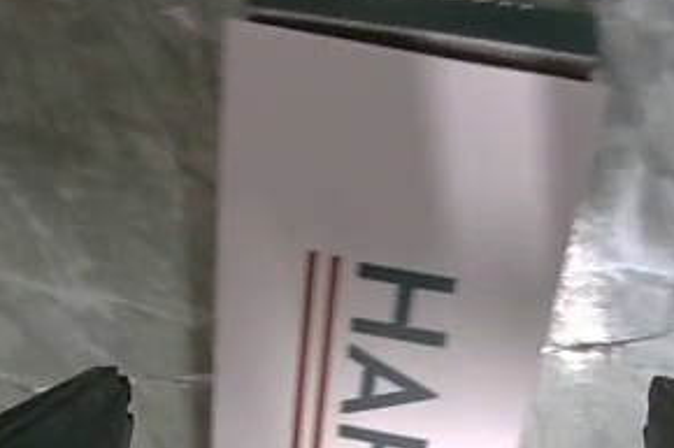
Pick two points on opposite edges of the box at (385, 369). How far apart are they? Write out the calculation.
True size ≈ 5.6 cm
Endpoints: (215, 344), (532, 391)
Size in pixels = √((532 - 215)² + (391 - 344)²) = 320 px
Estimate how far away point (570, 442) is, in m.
0.201
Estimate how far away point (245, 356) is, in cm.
16.0
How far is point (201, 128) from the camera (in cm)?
17.8
